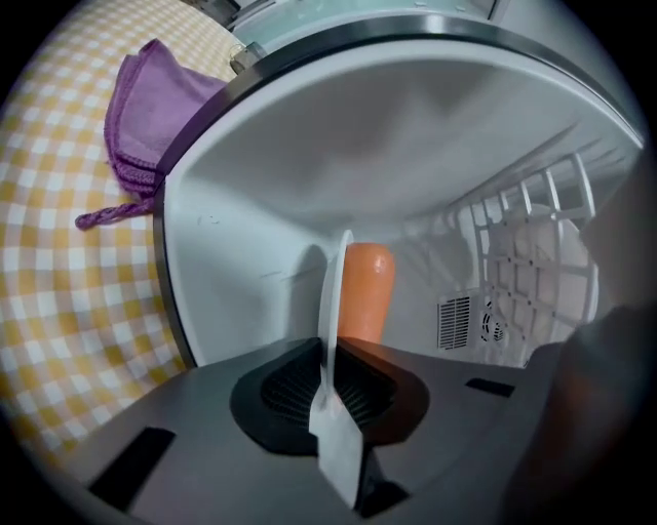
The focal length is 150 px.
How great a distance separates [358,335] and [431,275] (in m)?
0.142

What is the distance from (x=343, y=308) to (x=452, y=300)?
179mm

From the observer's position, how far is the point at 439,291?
0.185m

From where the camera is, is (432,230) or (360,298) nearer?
(360,298)

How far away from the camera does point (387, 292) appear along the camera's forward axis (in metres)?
0.116

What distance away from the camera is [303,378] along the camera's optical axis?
80 millimetres

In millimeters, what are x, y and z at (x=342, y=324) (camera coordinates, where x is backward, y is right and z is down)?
(-115, 12, 49)

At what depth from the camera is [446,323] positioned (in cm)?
18.6

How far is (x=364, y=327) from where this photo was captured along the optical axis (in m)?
0.116

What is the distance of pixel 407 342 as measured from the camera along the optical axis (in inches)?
7.95

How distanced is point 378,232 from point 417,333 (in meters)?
0.159

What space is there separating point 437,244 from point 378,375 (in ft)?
0.620

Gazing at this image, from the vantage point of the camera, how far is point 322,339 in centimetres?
9.9

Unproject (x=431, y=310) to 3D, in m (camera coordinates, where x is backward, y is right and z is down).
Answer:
(-0.190, 0.148, 0.069)

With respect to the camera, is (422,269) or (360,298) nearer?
(360,298)

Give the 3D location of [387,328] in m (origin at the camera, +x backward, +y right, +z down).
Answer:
(-0.208, 0.088, 0.098)

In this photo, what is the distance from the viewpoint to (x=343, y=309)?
115 millimetres

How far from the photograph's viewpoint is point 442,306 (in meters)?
0.186

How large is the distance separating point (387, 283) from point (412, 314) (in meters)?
0.125

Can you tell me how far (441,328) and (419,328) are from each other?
0.036m
